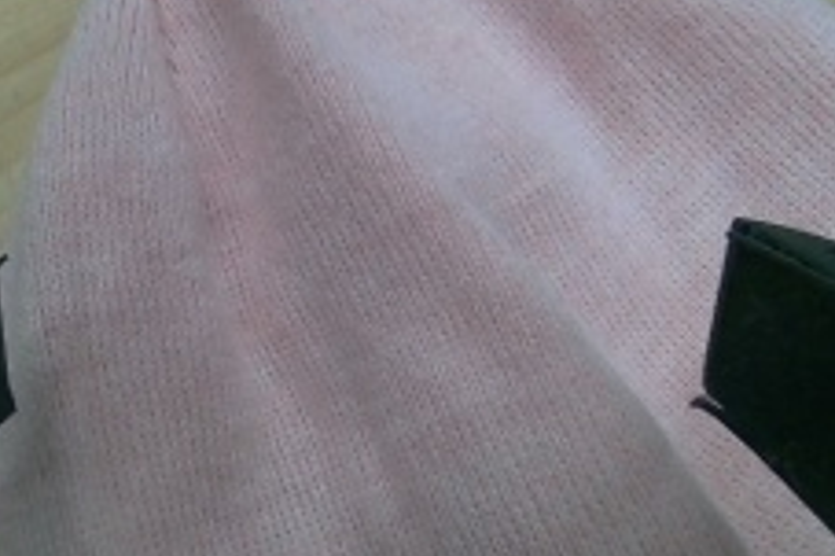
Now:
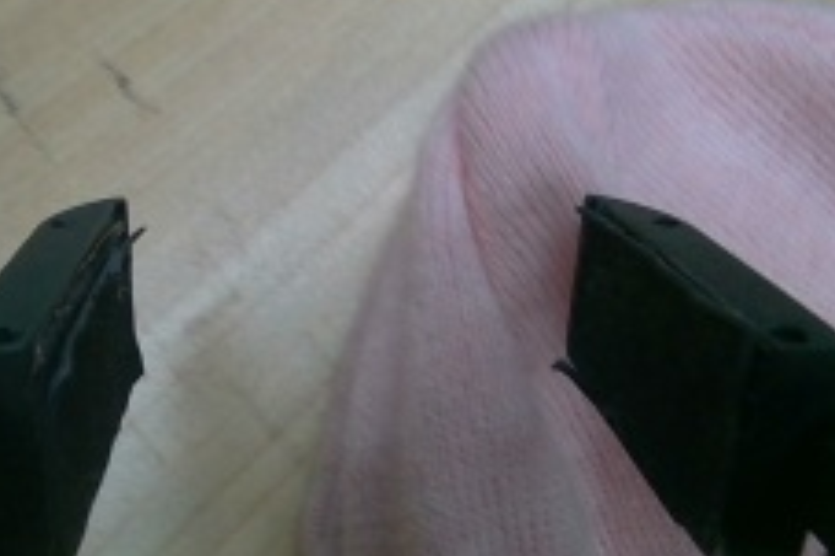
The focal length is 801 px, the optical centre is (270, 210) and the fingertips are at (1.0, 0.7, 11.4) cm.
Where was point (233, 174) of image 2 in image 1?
[36, 11]
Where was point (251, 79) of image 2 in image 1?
out of view
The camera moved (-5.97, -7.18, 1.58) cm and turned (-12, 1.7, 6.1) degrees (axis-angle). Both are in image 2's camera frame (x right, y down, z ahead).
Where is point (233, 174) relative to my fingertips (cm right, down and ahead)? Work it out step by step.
Same point in image 1: (36, 11)
Lens distortion: small
With the camera's turn undone = (36, 11) rotated by (12, -1.7, -6.1) degrees = (-40, -152)
Parallax in y = -152 - 174 = -326 px
Pixels from centre = -152 - 210 = -362 px
Depth = (focal length · move down - pixels from centre · move ahead) / parallax = (801 · (-7.18) - (-362) · 1.58) / (-326) = (-5751.18 - (-571.96)) / (-326) = -5179.22 / (-326) = 15.9 cm
Right of the camera = (x - centre x) · depth / focal length = (233 - 270) · 15.9 / 801 = -0.7 cm
Down from the camera = (y - centre y) · depth / focal length = (174 - 210) · 15.9 / 801 = -0.7 cm
From the fingertips = (right, down, depth) - fingertips = (-0.7, -0.7, 15.9) - (1.0, 0.7, 11.4) = (-1.7, -1.4, 4.5) cm
Between the fingers? no
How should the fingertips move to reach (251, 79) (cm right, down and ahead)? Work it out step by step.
Same point in image 1: out of view, so can't triangulate
Depth by eye ≈ 16.3 cm
Right of the camera = (x - centre x) · depth / focal length = (251 - 270) · 16.3 / 801 = -0.4 cm
Down from the camera = (y - centre y) · depth / focal length = (79 - 210) · 16.3 / 801 = -2.7 cm
From the fingertips = (right, down, depth) - fingertips = (-0.4, -2.7, 16.3) - (1.0, 0.7, 11.4) = (-1.4, -3.4, 4.9) cm
Between the fingers? no
